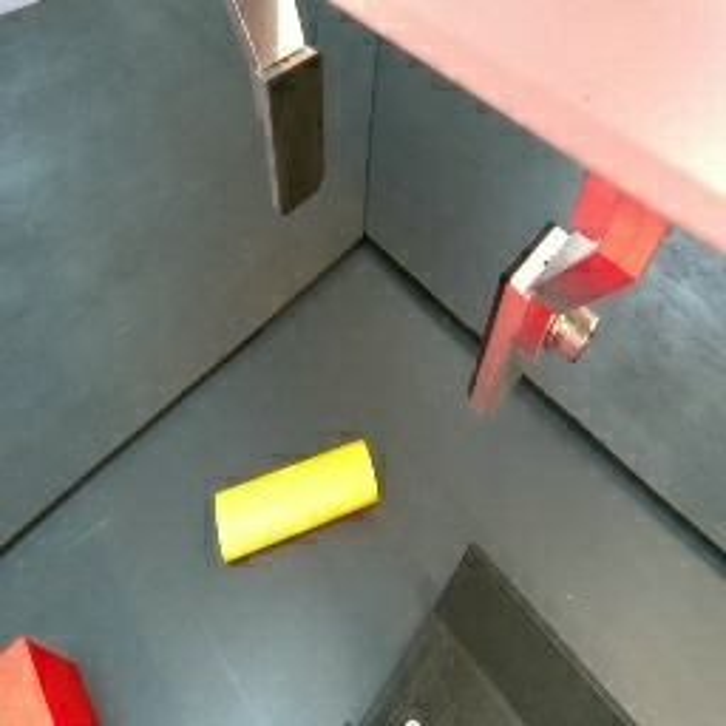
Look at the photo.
Along the camera's viewing axis, the spot at pixel (667, 466) is 29.0 centimetres out.
Along the camera's viewing axis, the spot at pixel (174, 602) is 26.9 centimetres out.
Along the camera's viewing axis, the spot at pixel (197, 313) is 33.2 centimetres out.
